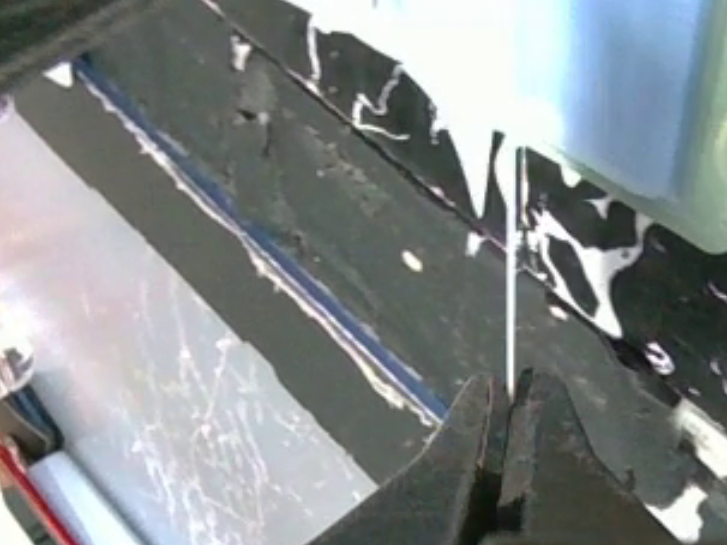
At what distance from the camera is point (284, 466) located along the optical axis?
1.287ft

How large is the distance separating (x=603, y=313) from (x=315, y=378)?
0.465ft

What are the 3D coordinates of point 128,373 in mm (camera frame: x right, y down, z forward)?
(-106, 47, 516)

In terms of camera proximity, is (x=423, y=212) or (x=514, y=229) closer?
(x=514, y=229)

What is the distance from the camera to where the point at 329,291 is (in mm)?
302

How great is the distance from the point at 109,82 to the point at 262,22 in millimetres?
123

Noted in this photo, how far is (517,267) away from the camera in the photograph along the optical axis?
0.722ft

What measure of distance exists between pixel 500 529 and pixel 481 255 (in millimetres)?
147

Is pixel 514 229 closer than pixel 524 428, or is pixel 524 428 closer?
pixel 524 428

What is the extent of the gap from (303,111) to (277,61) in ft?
0.047

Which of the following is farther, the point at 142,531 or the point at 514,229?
the point at 142,531

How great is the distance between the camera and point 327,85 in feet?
0.825

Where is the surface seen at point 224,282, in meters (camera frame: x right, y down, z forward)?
(-0.044, 0.003, 0.356)

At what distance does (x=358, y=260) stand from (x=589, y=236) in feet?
0.315

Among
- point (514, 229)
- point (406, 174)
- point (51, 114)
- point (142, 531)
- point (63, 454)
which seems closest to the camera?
point (514, 229)

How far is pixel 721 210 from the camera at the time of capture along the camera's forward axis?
15.8 centimetres

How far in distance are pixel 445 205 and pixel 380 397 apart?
79 mm

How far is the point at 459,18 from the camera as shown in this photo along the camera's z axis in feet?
0.608

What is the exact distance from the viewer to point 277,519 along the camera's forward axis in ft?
1.406

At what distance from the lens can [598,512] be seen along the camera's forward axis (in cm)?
8.8

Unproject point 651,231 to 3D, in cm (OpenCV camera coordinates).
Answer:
(5.2, -0.7, 18.1)

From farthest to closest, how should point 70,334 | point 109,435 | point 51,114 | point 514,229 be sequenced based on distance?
point 109,435 → point 70,334 → point 51,114 → point 514,229

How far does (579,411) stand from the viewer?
0.739 ft
